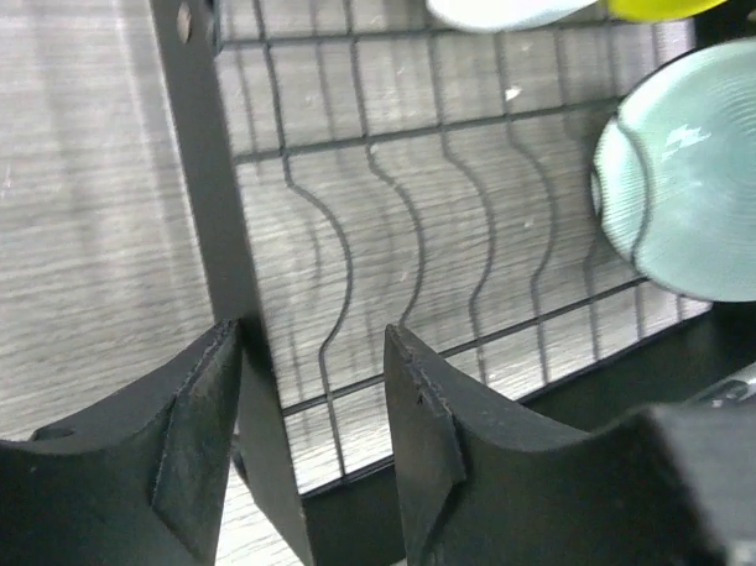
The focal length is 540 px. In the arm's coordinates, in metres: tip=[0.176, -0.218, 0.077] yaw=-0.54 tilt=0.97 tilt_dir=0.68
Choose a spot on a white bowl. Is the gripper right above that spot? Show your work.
White bowl: at (485, 3)
Going straight down, the gripper lands at: (239, 321)
Error right in the image ≈ 0.088 m
Error up in the image ≈ 0.126 m
Image right, in the arm's axes = (cos(yaw), sin(yaw)) = (cos(-0.54), sin(-0.54)) = (0.858, -0.514)
Image up, in the arm's axes = (-sin(yaw), cos(yaw)) = (0.514, 0.858)
Move = error right × image right + error up × image up = 0.088 × (0.858, -0.514) + 0.126 × (0.514, 0.858) = (0.140, 0.063) m
New position = tip + move = (0.176, -0.218) + (0.140, 0.063) = (0.316, -0.155) m
Length of the move = √(0.140² + 0.063²) = 0.154 m
Lined up (within 0.02 m)? 0.154 ≥ 0.02, so no
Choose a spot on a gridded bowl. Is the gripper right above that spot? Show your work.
Gridded bowl: at (719, 161)
Going straight down, the gripper lands at: (239, 321)
Error right in the image ≈ 0.220 m
Error up in the image ≈ 0.073 m
Image right, in the arm's axes = (cos(yaw), sin(yaw)) = (cos(-0.54), sin(-0.54)) = (0.858, -0.514)
Image up, in the arm's axes = (-sin(yaw), cos(yaw)) = (0.514, 0.858)
Move = error right × image right + error up × image up = 0.220 × (0.858, -0.514) + 0.073 × (0.514, 0.858) = (0.226, -0.050) m
New position = tip + move = (0.176, -0.218) + (0.226, -0.050) = (0.402, -0.268) m
Length of the move = √(0.226² + (-0.050)²) = 0.231 m
Lined up (within 0.02 m)? 0.231 ≥ 0.02, so no
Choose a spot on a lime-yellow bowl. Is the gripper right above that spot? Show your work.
Lime-yellow bowl: at (642, 0)
Going straight down, the gripper lands at: (239, 321)
Error right in the image ≈ 0.178 m
Error up in the image ≈ 0.146 m
Image right, in the arm's axes = (cos(yaw), sin(yaw)) = (cos(-0.54), sin(-0.54)) = (0.858, -0.514)
Image up, in the arm's axes = (-sin(yaw), cos(yaw)) = (0.514, 0.858)
Move = error right × image right + error up × image up = 0.178 × (0.858, -0.514) + 0.146 × (0.514, 0.858) = (0.228, 0.034) m
New position = tip + move = (0.176, -0.218) + (0.228, 0.034) = (0.404, -0.184) m
Length of the move = √(0.228² + 0.034²) = 0.231 m
Lined up (within 0.02 m)? 0.231 ≥ 0.02, so no
